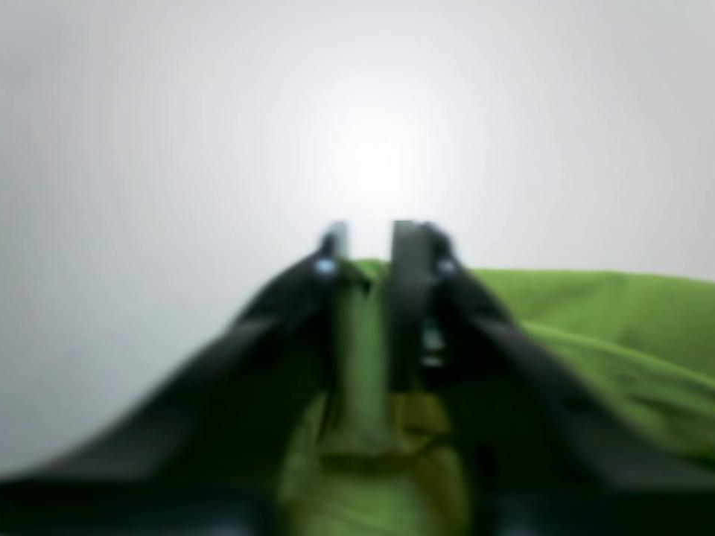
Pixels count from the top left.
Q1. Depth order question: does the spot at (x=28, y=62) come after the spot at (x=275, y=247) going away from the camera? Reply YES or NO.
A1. YES.

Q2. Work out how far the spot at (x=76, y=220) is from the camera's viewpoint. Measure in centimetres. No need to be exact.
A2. 20 cm.

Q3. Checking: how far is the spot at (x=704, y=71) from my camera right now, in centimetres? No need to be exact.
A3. 18 cm.

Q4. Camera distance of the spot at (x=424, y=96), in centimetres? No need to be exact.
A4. 20 cm.

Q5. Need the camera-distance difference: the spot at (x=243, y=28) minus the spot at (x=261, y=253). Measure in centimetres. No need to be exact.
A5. 3 cm.

